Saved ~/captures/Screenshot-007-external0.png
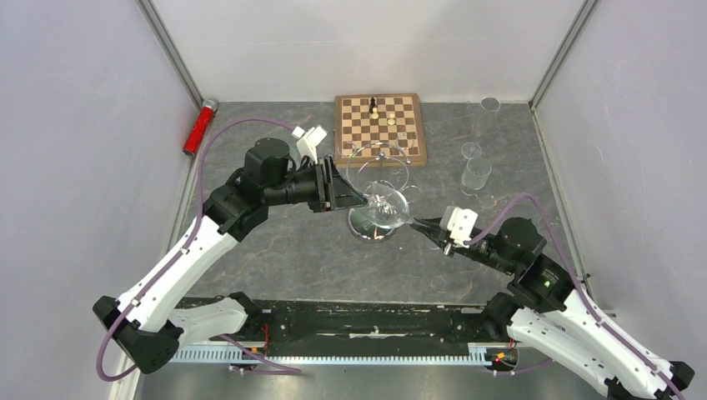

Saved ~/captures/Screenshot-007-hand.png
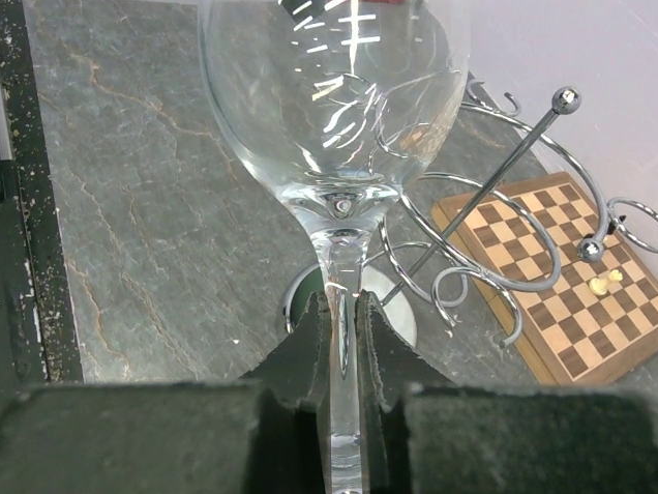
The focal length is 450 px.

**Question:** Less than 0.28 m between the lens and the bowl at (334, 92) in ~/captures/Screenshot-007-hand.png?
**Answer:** Yes.

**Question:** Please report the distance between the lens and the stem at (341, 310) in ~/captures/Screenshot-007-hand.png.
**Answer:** 0.123 m.

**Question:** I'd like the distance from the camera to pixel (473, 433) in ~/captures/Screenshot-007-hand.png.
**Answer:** 0.031 m.

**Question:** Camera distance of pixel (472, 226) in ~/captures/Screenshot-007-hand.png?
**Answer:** 0.564 m.

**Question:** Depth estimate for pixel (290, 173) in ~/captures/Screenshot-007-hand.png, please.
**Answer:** 0.123 m.

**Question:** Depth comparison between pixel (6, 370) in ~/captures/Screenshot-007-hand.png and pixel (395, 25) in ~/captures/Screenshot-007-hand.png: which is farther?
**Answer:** Pixel (6, 370) in ~/captures/Screenshot-007-hand.png.

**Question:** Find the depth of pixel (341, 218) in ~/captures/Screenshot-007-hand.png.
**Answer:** 0.126 m.

